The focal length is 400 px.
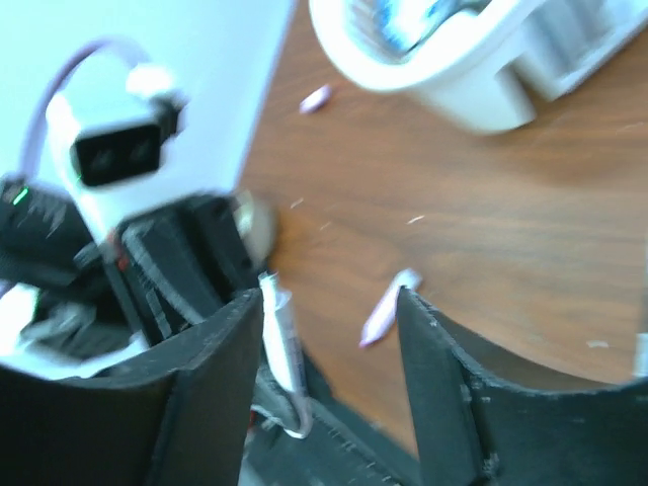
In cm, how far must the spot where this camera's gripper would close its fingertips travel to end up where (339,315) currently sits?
35.5

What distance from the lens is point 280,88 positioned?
73.8 centimetres

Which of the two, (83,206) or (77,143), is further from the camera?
(83,206)

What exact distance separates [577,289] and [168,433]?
337 millimetres

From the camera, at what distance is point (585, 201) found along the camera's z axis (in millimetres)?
326

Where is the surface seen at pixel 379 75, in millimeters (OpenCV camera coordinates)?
(36, -132, 302)

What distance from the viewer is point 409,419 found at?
397mm

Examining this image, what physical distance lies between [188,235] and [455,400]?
0.170 m

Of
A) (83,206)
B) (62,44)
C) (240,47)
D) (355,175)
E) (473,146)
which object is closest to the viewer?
(83,206)

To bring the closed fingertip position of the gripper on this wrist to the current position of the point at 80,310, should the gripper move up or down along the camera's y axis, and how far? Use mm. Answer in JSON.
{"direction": "down", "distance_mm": 25}

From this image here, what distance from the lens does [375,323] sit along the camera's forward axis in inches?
17.27

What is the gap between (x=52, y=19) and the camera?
589mm

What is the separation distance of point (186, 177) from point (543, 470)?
78.9cm

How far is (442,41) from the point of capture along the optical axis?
33.4 cm

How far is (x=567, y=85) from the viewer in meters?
0.336

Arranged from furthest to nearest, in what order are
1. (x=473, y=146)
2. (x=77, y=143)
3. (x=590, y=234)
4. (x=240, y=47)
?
1. (x=240, y=47)
2. (x=473, y=146)
3. (x=590, y=234)
4. (x=77, y=143)

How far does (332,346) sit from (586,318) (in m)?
0.281

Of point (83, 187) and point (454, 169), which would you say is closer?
point (83, 187)

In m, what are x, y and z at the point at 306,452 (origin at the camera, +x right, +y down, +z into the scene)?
(-0.031, 0.247, 0.483)

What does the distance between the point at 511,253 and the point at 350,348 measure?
214mm

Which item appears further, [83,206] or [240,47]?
[240,47]

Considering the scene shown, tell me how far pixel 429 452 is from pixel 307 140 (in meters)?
0.587

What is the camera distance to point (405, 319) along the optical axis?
132 millimetres

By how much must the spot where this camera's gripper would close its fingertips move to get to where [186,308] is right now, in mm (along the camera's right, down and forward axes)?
(-69, 11, 43)

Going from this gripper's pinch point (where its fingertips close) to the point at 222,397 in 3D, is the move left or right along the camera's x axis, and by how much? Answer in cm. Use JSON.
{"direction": "left", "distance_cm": 2.5}

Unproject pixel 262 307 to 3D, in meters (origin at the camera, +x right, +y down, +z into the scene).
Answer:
(-0.026, 0.021, 0.147)

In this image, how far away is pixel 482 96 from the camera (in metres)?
0.316
